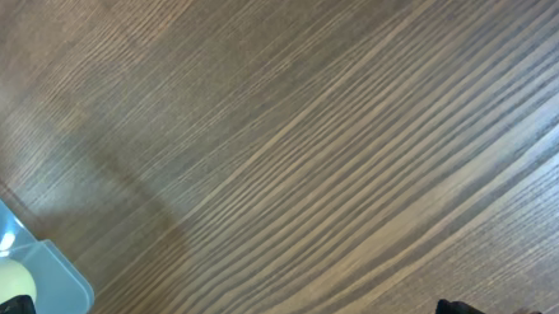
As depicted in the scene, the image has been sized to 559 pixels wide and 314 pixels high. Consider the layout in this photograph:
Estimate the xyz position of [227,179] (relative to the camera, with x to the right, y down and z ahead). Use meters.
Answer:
(-0.042, 0.018, 0.329)

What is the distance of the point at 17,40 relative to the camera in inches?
13.21

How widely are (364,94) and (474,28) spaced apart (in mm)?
86

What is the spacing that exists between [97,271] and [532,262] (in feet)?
1.140

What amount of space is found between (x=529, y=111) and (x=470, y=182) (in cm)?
6.2

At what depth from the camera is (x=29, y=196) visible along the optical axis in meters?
0.349

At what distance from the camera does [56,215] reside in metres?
0.348

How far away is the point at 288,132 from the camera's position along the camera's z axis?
1.052 feet

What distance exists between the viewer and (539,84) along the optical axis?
0.300 meters

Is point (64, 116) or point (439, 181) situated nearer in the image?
point (439, 181)

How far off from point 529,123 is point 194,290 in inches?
11.19

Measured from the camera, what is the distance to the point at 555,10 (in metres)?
0.295

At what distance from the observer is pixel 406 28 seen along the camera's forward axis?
30.5 cm

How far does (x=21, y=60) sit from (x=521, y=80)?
392 millimetres

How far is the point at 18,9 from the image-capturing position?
33.3 cm

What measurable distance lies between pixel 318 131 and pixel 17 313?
0.845 feet

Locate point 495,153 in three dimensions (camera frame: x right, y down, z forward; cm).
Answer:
(15.4, -0.3, 30.8)

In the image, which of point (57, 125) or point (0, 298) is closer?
point (0, 298)

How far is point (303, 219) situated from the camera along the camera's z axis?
0.326 meters

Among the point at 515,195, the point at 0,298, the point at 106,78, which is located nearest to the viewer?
the point at 0,298

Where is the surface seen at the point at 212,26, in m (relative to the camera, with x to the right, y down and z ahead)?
(-0.053, -0.101, 0.318)

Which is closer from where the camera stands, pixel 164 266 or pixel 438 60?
pixel 438 60

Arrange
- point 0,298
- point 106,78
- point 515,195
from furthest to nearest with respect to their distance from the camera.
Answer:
point 106,78 → point 515,195 → point 0,298
